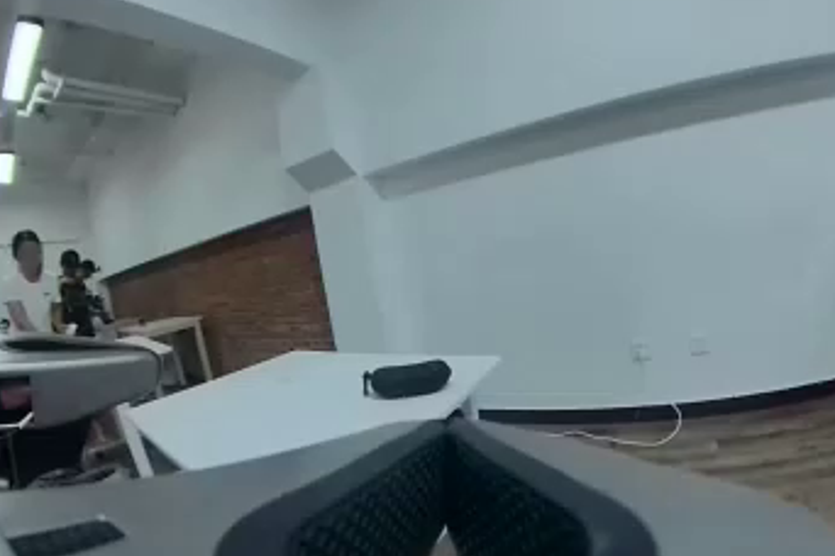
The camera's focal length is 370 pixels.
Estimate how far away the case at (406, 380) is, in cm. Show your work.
True span ~ 17.1 cm
Opposite edges: (364, 386), (451, 374)
Apparent span = sqrt((451 - 364)**2 + (386 - 374)**2) = 88 px
Distance from the camera = focal length * true span / apparent span = 370 * 17.1 / 88 = 71.9 cm
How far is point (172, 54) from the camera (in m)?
2.244
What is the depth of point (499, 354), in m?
1.705
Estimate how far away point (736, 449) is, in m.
1.074
